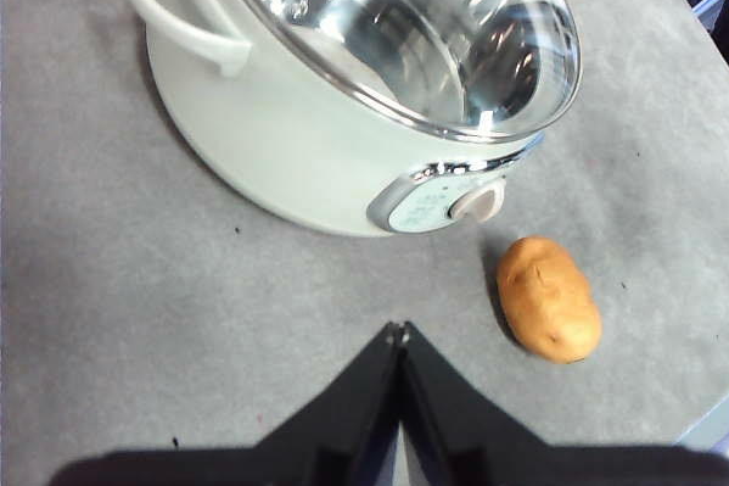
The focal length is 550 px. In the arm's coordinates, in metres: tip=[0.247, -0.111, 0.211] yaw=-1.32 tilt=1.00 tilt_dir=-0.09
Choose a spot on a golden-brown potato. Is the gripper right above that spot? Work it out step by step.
Golden-brown potato: pixel (549, 297)
Where the gripper would land: (211, 482)
Error right in the image ≈ 0.198 m
Error up in the image ≈ 0.123 m
Image right, in the arm's axes = (cos(yaw), sin(yaw)) = (cos(-1.32), sin(-1.32)) = (0.248, -0.969)
Image up, in the arm's axes = (-sin(yaw), cos(yaw)) = (0.969, 0.248)
Move = error right × image right + error up × image up = 0.198 × (0.248, -0.969) + 0.123 × (0.969, 0.248) = (0.168, -0.161) m
Goal = tip + move = (0.247, -0.111) + (0.168, -0.161) = (0.415, -0.272) m
Distance to move = √(0.168² + (-0.161)²) = 0.233 m
Lined up (within 0.02 m)? 0.233 ≥ 0.02, so no
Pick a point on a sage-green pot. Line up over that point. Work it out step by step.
Sage-green pot: pixel (304, 141)
Where the gripper would land: (211, 482)
Error right in the image ≈ -0.001 m
Error up in the image ≈ 0.142 m
Image right, in the arm's axes = (cos(yaw), sin(yaw)) = (cos(-1.32), sin(-1.32)) = (0.248, -0.969)
Image up, in the arm's axes = (-sin(yaw), cos(yaw)) = (0.969, 0.248)
Move = error right × image right + error up × image up = -0.001 × (0.248, -0.969) + 0.142 × (0.969, 0.248) = (0.137, 0.036) m
Goal = tip + move = (0.247, -0.111) + (0.137, 0.036) = (0.384, -0.075) m
Distance to move = √(0.137² + 0.036²) = 0.142 m
Lined up to begin with (within 0.02 m)? 0.142 ≥ 0.02, so no
